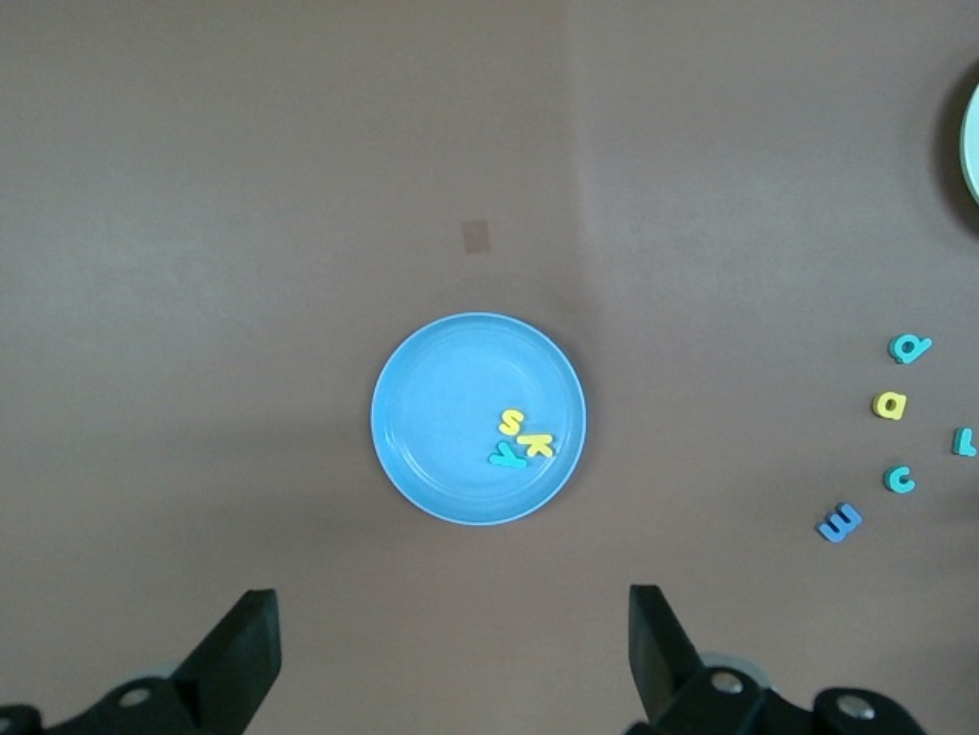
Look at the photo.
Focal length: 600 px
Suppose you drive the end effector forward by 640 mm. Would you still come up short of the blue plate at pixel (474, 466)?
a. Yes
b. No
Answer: b. No
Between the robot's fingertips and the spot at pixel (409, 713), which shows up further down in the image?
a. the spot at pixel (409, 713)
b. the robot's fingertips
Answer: a. the spot at pixel (409, 713)
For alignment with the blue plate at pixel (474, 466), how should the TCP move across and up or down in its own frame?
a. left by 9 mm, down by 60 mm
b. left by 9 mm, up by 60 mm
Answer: a. left by 9 mm, down by 60 mm
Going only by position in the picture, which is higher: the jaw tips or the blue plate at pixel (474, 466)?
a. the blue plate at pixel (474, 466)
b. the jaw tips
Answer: a. the blue plate at pixel (474, 466)
